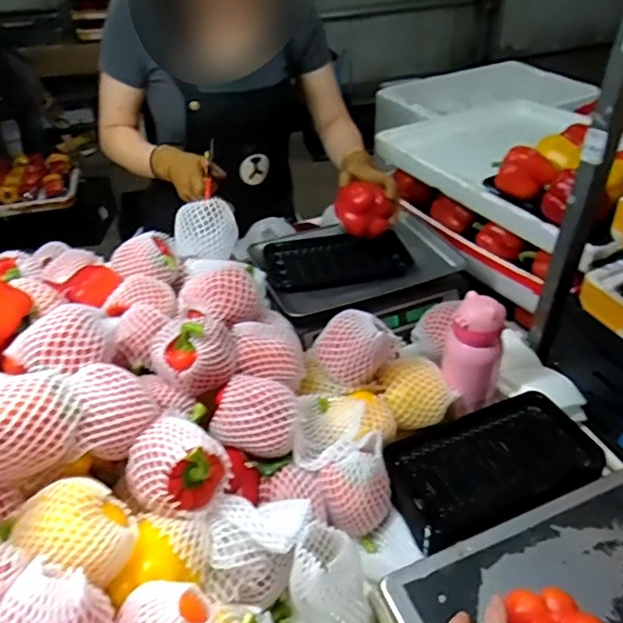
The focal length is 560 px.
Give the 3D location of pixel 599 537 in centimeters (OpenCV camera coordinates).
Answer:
(29.3, 23.0, 57.0)

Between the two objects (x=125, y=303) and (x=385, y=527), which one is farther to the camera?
(x=125, y=303)

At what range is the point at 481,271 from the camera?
1003 mm

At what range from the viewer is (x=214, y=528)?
576 mm

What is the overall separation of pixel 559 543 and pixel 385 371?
32.0 cm

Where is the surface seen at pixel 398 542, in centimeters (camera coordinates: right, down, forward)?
(10.0, 26.5, 64.3)

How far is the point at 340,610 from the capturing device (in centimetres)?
54.9

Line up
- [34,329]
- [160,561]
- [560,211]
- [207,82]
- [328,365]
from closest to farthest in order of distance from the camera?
[160,561] → [34,329] → [328,365] → [560,211] → [207,82]

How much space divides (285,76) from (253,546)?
84.0 cm

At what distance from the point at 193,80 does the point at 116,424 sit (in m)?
0.68

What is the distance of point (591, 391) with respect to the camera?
77.1cm

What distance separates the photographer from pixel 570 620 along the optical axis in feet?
1.44

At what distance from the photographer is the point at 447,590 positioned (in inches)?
20.83

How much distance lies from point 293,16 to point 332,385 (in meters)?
0.68

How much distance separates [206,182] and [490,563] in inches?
27.05

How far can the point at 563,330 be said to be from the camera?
803mm

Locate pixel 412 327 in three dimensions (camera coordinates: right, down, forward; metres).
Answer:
(0.167, 0.027, 0.927)

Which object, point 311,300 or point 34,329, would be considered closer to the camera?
point 34,329

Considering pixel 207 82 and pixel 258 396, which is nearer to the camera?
pixel 258 396

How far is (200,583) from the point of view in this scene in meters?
0.55

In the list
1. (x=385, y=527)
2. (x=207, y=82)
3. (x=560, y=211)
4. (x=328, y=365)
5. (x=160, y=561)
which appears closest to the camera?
(x=160, y=561)

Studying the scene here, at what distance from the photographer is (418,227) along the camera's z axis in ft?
3.46

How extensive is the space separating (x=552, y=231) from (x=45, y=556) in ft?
2.59
